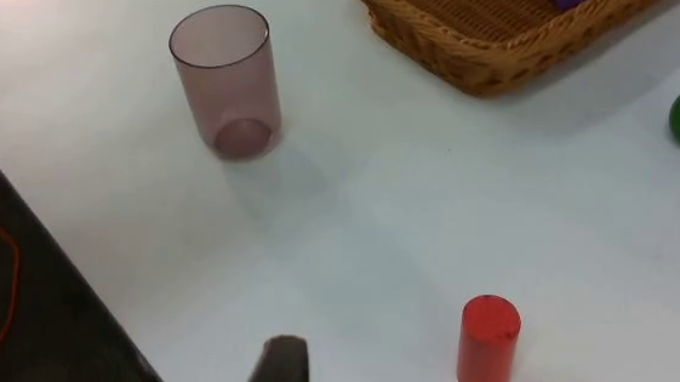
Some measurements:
How far should the jaws open to grab the cup near [224, 78] (metres)?

about 0.064 m

Give me the depth of the basket near [449, 47]. In metres, please.

about 0.521 m

How long is it, the cup near [224, 78] (metres)?

about 0.112 m

From the camera, how far is the cup near [224, 78] (metres)?

about 0.489 m

Length of the straight line joining the cup near [224, 78] and the basket near [449, 47] (metres)?

about 0.160 m

